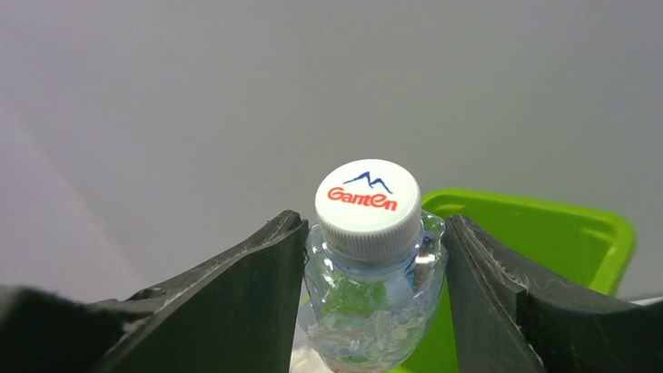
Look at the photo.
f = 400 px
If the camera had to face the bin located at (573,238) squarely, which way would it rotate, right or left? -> Right
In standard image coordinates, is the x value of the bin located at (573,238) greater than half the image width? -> Yes
